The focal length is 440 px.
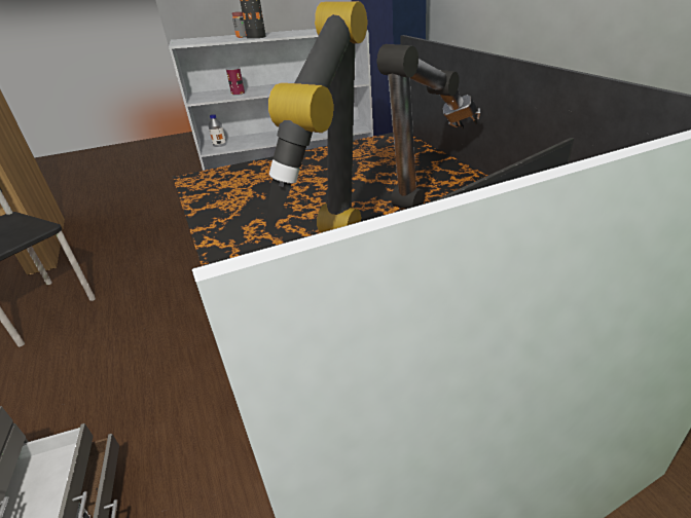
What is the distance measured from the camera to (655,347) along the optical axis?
848 millimetres

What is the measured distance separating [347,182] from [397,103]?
27.3 centimetres

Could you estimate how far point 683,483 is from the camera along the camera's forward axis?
139.4cm

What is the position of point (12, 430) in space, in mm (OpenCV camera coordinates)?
(-1020, 528, 1469)

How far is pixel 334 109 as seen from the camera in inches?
46.36

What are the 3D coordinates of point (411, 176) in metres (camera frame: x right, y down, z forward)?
(0.216, -0.268, 1.412)

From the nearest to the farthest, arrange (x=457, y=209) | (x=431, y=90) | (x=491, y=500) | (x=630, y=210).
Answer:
(x=457, y=209), (x=630, y=210), (x=491, y=500), (x=431, y=90)

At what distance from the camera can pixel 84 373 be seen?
210.8 cm

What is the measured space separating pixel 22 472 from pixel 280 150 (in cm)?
139.1

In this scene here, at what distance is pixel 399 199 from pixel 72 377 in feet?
5.536

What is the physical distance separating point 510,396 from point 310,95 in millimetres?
665

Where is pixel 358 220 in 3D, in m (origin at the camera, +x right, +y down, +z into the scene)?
(0.041, -0.117, 1.332)

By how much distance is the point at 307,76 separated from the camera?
3.094ft

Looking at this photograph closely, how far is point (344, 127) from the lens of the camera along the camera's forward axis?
119.5cm

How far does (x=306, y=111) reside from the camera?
0.887 metres

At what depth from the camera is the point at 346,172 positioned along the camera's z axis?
1.244 metres

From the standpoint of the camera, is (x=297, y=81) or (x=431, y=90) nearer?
(x=297, y=81)

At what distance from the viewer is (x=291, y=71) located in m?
2.364

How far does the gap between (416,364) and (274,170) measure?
58.7 centimetres

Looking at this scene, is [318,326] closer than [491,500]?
Yes

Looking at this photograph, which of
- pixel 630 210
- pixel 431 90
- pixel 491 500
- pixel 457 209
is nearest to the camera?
pixel 457 209

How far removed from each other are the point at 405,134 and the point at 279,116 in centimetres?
51.2
